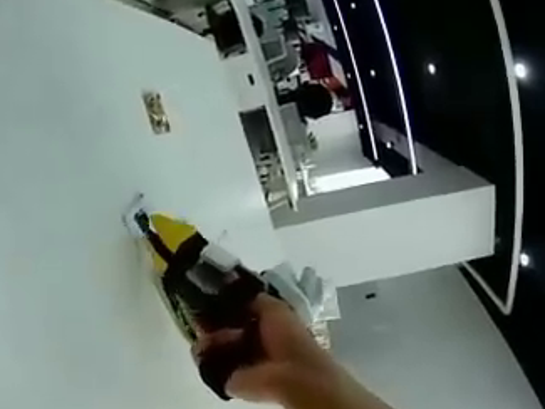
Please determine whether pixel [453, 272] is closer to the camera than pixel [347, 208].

No

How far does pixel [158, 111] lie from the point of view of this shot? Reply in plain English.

The camera depth at pixel [158, 111] is 0.49 m.

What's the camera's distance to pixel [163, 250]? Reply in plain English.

Along the camera's viewing axis, pixel [163, 250] is 0.34 m out.

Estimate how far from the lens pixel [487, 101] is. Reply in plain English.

As far as I can tell, pixel [487, 101] is 2.79 m from the camera.

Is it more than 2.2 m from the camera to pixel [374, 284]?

Yes

